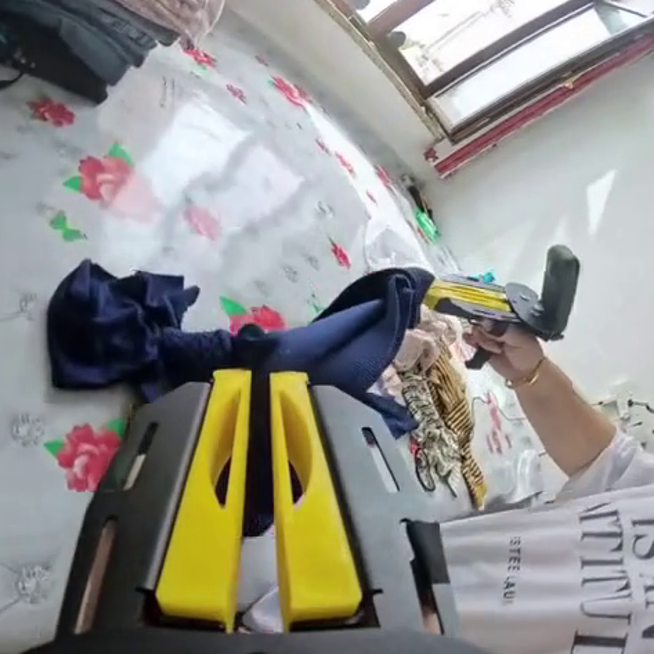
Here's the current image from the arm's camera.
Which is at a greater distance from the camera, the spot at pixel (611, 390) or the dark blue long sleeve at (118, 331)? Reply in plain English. For the spot at pixel (611, 390) versus the dark blue long sleeve at (118, 331), the deeper object is the spot at pixel (611, 390).
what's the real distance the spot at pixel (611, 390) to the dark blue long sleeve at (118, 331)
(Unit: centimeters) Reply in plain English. The dark blue long sleeve at (118, 331) lies at a distance from the spot at pixel (611, 390) of about 226.6 centimeters.
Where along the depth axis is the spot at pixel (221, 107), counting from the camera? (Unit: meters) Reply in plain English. From where the picture was taken, the spot at pixel (221, 107) is about 0.966 meters away.
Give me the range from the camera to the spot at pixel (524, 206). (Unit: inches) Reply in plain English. The spot at pixel (524, 206) lies at roughly 91.2 inches from the camera.
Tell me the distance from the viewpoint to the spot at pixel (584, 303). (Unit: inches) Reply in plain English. The estimated depth of the spot at pixel (584, 303) from the camera is 79.4 inches.
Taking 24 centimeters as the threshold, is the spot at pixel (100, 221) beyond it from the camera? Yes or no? Yes.
